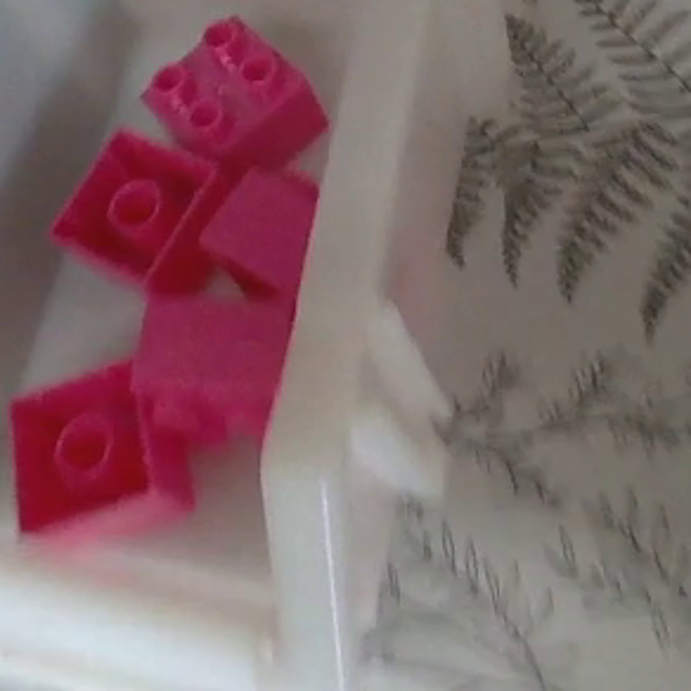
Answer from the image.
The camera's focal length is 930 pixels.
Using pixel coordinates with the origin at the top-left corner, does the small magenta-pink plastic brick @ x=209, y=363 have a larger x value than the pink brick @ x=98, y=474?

yes

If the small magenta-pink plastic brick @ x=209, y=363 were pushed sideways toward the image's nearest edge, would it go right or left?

left

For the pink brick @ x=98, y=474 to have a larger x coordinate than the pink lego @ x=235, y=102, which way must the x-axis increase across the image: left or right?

left

